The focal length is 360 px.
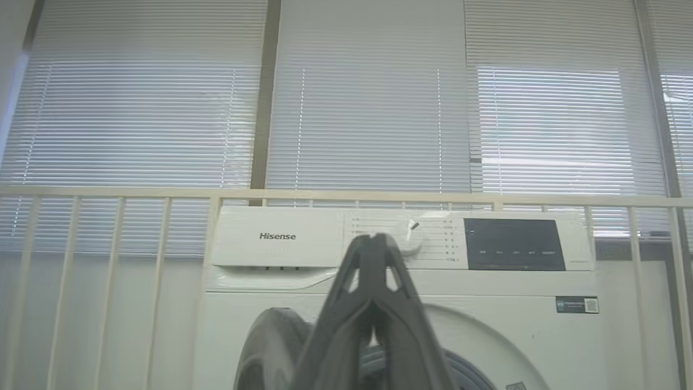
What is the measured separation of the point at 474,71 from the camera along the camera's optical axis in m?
1.35

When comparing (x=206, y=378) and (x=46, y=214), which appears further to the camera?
(x=46, y=214)

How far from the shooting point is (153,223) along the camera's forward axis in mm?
1229

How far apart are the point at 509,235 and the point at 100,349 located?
4.091ft

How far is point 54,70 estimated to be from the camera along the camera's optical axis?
1411 millimetres

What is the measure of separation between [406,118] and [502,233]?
0.87 metres

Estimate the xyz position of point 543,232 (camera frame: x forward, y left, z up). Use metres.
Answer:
(0.536, -0.311, -0.060)

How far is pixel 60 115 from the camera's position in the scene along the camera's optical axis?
1.37 meters

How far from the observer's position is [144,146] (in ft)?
4.37

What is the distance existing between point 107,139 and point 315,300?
121.6cm

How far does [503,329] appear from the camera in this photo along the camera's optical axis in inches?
19.07

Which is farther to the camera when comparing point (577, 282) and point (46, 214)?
point (46, 214)

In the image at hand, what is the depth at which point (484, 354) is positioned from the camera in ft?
1.58

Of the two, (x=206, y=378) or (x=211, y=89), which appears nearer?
(x=206, y=378)

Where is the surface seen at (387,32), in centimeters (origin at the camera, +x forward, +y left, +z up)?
(140.0, -16.4, 65.2)

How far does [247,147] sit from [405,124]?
0.58 m

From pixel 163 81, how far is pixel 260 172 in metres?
0.53

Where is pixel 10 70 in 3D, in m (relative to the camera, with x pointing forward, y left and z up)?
(1.352, 1.233, 0.458)

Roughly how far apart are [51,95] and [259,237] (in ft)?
4.47

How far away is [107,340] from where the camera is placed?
45.73 inches

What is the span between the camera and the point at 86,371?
45.14 inches
